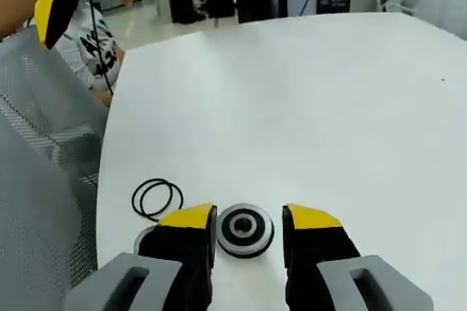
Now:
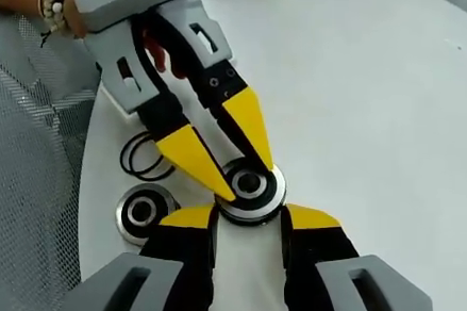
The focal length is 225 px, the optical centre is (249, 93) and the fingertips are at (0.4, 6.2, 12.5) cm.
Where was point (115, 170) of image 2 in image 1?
[128, 210]
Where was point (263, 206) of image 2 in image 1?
[256, 241]
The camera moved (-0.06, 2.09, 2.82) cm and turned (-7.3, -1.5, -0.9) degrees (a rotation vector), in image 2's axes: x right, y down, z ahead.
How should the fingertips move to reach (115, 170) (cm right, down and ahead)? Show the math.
Same point in image 1: (128, 210)
Lens distortion: too large to triangulate
Depth by eye ≈ 14.8 cm
Right of the camera ≈ -10.6 cm
Down from the camera ≈ 6.1 cm
Offset = (right, down, depth) − fingertips = (-10.6, 6.1, 14.8) − (0.4, 6.2, 12.5) = (-11.0, -0.1, 2.3) cm
Between the fingers? no
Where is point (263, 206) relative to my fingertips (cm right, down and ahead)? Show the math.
Same point in image 1: (256, 241)
Lens distortion: too large to triangulate
Depth by eye ≈ 11.1 cm
Right of the camera ≈ 0.7 cm
Down from the camera ≈ 6.1 cm
Offset = (right, down, depth) − fingertips = (0.7, 6.1, 11.1) − (0.4, 6.2, 12.5) = (0.3, -0.1, -1.4) cm
Between the fingers? yes
